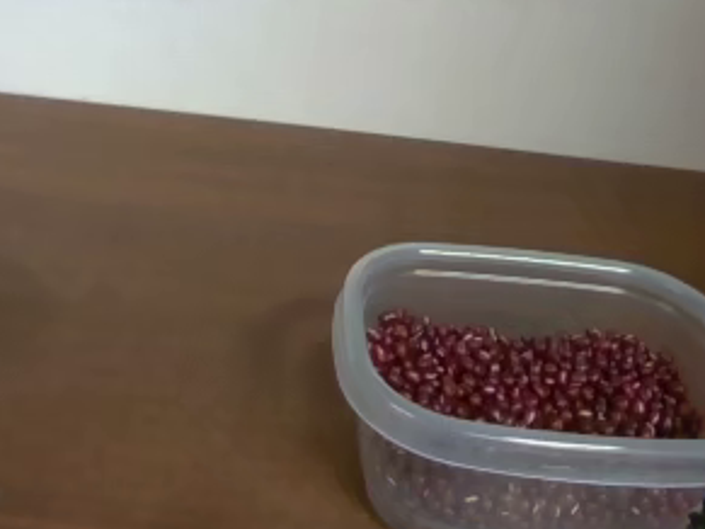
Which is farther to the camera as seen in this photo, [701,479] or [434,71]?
[434,71]

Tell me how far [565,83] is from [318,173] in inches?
8.40

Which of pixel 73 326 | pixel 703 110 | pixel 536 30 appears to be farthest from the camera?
pixel 703 110

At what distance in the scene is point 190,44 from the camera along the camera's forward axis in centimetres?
58.2

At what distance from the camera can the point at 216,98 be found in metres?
0.606

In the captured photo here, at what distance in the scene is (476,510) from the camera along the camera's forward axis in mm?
281

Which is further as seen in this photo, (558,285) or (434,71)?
(434,71)

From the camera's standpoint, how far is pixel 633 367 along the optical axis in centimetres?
34.1

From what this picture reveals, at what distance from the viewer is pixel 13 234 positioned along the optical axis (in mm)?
437

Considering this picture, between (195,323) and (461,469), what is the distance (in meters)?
0.178

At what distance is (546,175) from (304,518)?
380mm

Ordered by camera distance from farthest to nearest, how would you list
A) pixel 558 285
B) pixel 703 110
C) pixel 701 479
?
pixel 703 110 → pixel 558 285 → pixel 701 479

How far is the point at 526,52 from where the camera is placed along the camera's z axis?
23.51 inches

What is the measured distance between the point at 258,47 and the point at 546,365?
355 millimetres

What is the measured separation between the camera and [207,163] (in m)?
0.542

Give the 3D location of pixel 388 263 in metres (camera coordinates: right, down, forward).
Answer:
(0.015, -0.001, 0.328)

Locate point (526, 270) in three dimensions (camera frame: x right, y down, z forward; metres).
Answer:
(0.076, 0.002, 0.348)

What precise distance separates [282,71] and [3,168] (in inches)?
8.51

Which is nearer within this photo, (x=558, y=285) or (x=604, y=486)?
(x=604, y=486)

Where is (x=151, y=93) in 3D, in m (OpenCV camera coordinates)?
(-0.157, -0.134, 0.602)

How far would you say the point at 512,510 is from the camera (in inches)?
11.03

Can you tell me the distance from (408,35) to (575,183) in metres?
0.169

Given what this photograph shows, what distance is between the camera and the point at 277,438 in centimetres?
33.9
